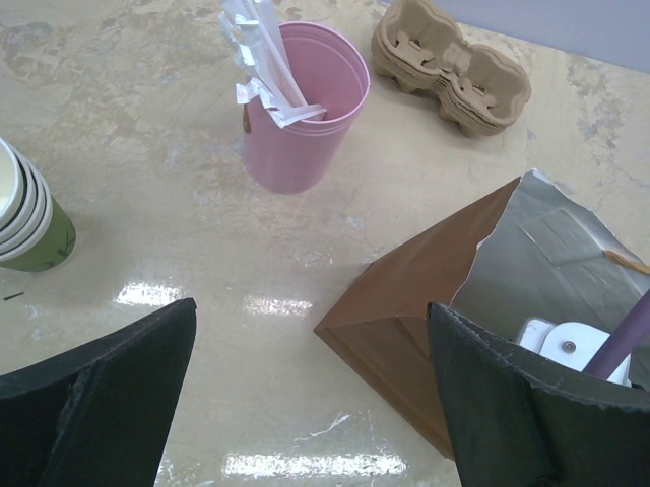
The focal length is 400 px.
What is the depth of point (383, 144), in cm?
52.5
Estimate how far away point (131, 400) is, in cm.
10.0
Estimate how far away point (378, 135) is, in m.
0.53
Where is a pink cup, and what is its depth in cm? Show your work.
Pixel: (287, 159)
Endpoints: (268, 188), (336, 32)
Size in pixels = √((336 − 268)² + (188 − 32)²) = 170 px
Real size ≈ 17.8 cm
Depth = focal length × real size ÷ size in pixels = 400 × 17.8 ÷ 170 = 41.9 cm
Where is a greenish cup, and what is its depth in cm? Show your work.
Pixel: (55, 246)
Endpoints: (21, 270), (68, 217)
Size in pixels = √((68 − 21)² + (270 − 217)²) = 71 px
Real size ≈ 6.0 cm
Depth = focal length × real size ÷ size in pixels = 400 × 6.0 ÷ 71 = 33.8 cm
